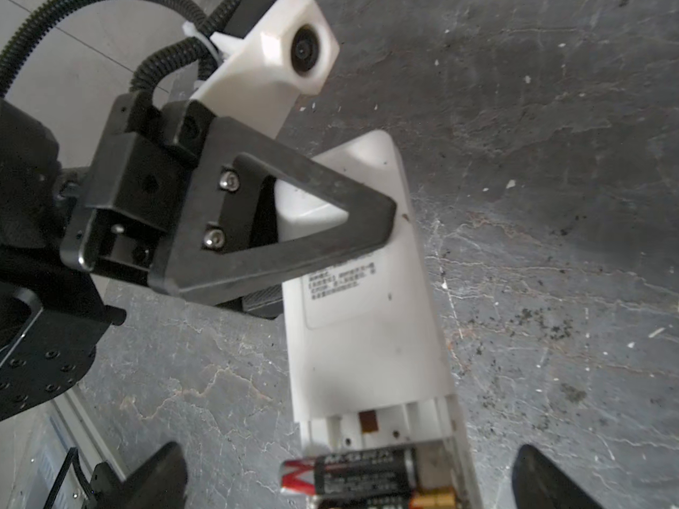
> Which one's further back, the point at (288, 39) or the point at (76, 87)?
The point at (76, 87)
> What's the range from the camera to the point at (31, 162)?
5.8 inches
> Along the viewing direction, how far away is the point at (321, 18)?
6.7 inches
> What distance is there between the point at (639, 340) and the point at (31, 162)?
11.8 inches
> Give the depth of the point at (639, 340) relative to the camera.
7.4 inches
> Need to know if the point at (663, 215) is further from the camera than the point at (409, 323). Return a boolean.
True
